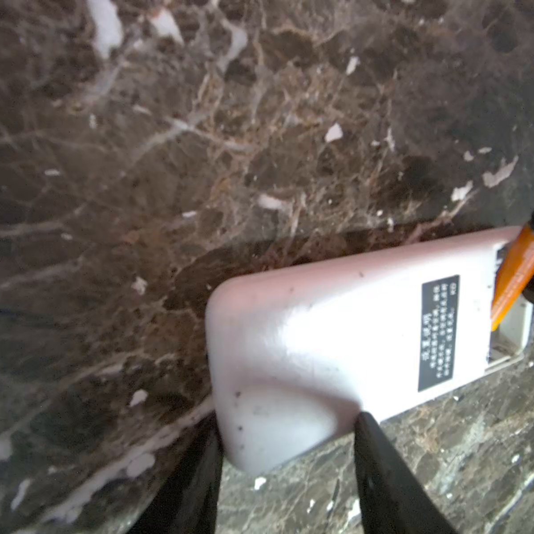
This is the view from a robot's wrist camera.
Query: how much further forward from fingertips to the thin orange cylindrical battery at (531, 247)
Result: 0.032m
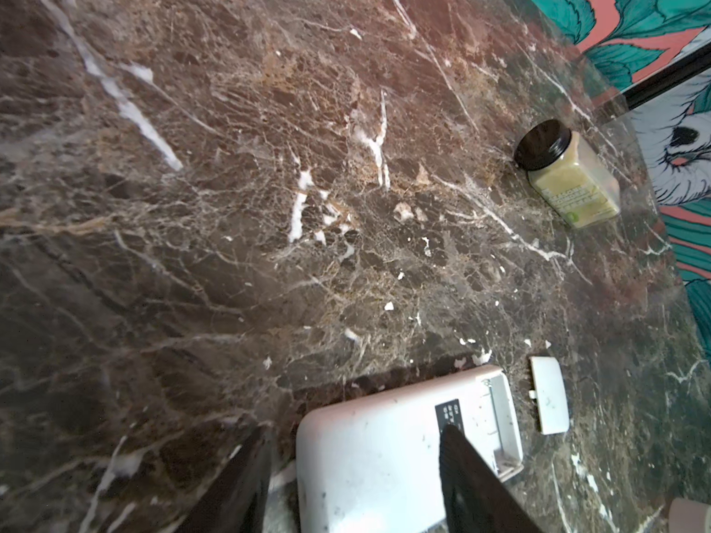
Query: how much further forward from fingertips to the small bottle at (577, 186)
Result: 0.216m
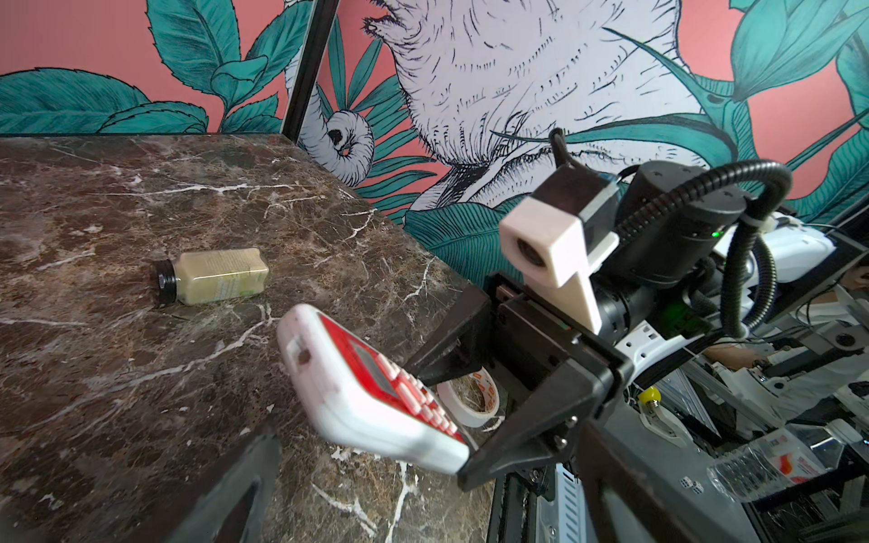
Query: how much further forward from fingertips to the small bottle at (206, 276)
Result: 0.224m
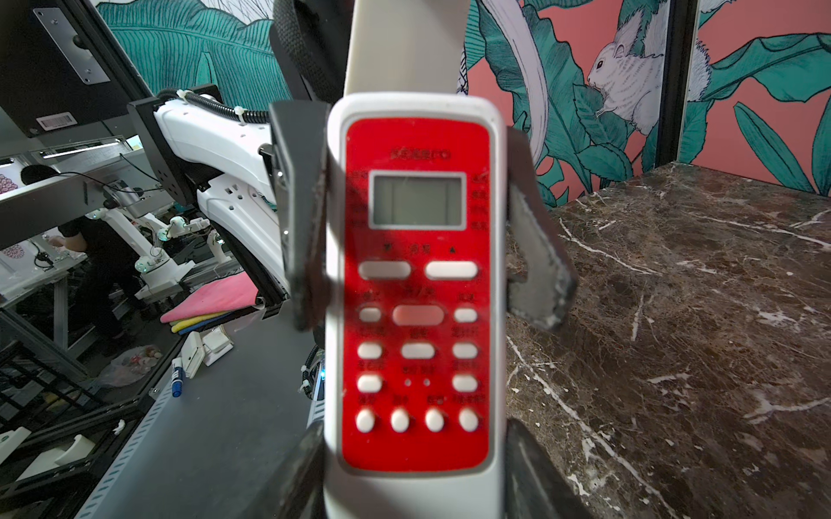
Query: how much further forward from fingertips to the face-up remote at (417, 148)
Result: 0.024m
